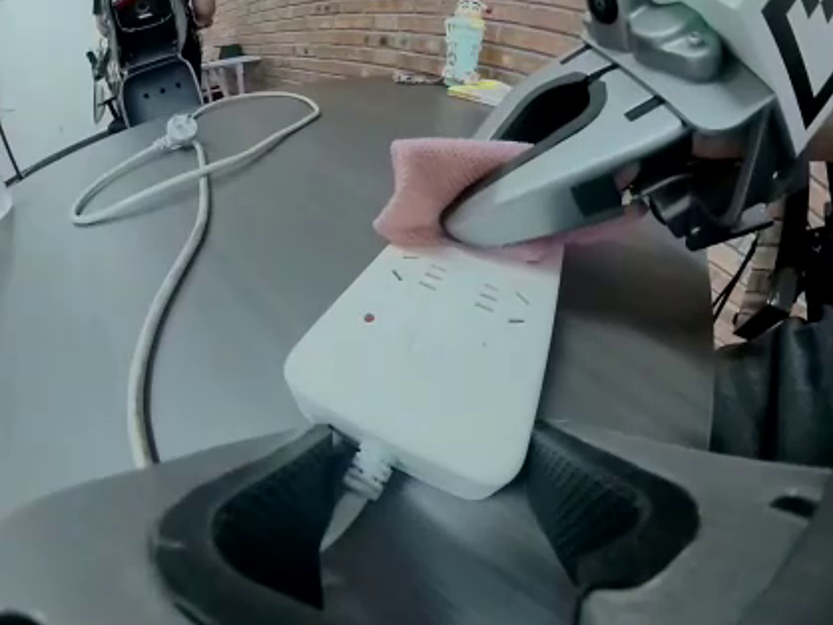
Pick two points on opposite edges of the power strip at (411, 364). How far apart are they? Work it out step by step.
Real size ≈ 8.8 cm
Endpoints: (294, 346), (541, 384)
Size in the image = √((541 − 294)² + (384 − 346)²) = 250 px
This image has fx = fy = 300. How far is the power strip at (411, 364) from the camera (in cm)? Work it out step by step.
Distance = focal length × real size ÷ size in the image = 300 × 8.8 ÷ 250 = 10.6 cm
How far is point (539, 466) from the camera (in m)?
0.09
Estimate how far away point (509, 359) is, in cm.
10.6
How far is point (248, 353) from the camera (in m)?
0.12
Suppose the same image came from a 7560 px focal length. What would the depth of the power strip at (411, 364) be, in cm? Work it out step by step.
Distance = focal length × real size ÷ size in the image = 7560 × 8.8 ÷ 250 = 266.1 cm
